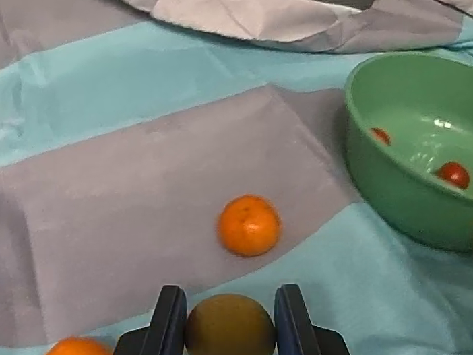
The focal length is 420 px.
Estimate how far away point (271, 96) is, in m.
0.381
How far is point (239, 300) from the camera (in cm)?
11.8
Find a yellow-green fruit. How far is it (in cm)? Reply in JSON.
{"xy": [230, 334], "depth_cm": 11.0}
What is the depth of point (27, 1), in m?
0.455
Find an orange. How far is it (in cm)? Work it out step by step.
Location: (248, 225)
Opposite edges: (217, 226), (281, 226)
Size in the image = 281 − 217 = 64 px
Actual size ≈ 4.3 cm
Depth = focal length × actual size / size in the image = 420 × 4.3 / 64 = 28.2 cm
